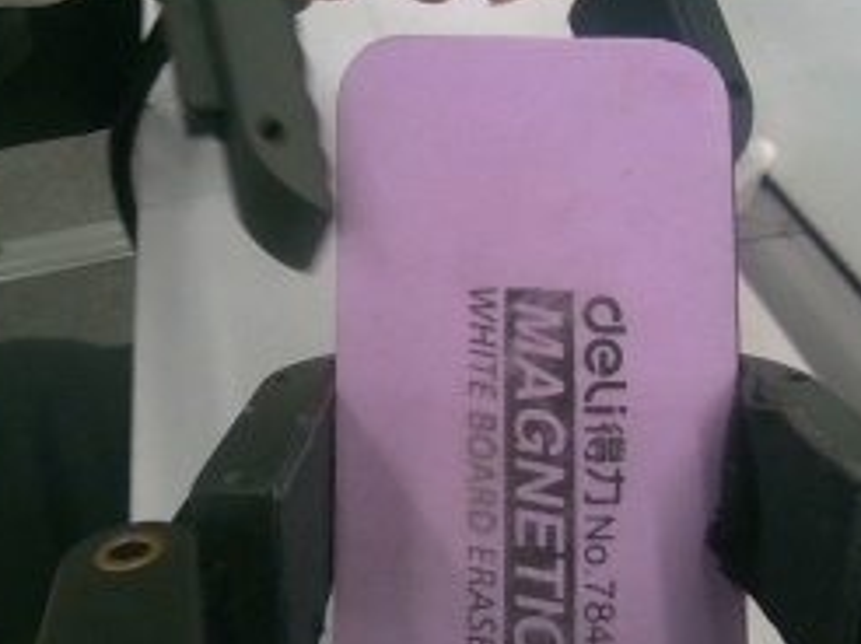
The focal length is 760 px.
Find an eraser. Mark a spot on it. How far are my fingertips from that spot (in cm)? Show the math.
Where the fingertips would meet: pixel (524, 414), depth ≈ 11.2 cm
Eraser: pixel (540, 607), depth ≈ 8.3 cm
Ahead = object depth − fingertip depth = 8.3 − 11.2 = -2.9 cm
Right of the fingertips ≈ 0.0 cm
Down from the fingertips ≈ 1.9 cm
Distance = √(ahead² + right² + down²) = √((-2.9)² + 0.0² + 1.9²) = 3.5 cm
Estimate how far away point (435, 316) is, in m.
0.085
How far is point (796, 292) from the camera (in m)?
0.235
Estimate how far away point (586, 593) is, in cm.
8.3
